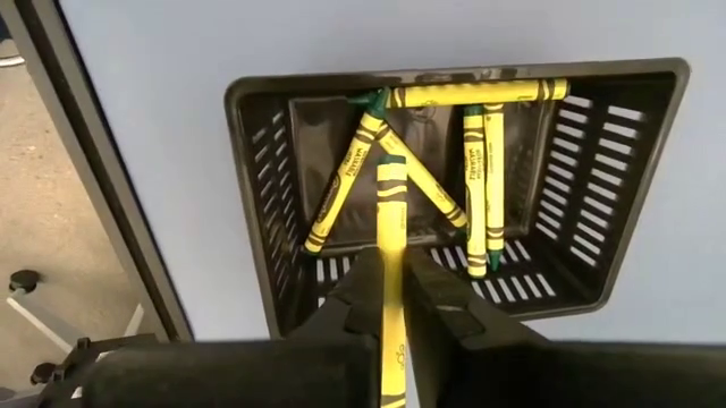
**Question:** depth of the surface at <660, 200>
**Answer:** 0.213 metres or so.

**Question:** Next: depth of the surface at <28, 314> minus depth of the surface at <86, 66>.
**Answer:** The surface at <28, 314> is 1.069 metres farther back.

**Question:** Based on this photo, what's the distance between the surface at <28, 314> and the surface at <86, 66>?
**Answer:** Close to 1.527 metres.

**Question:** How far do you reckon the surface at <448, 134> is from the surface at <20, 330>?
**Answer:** Somewhere around 1.712 metres.

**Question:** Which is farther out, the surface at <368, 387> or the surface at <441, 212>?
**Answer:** I'd go with the surface at <441, 212>.

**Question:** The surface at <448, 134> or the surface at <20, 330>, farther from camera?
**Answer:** The surface at <20, 330>, by depth.

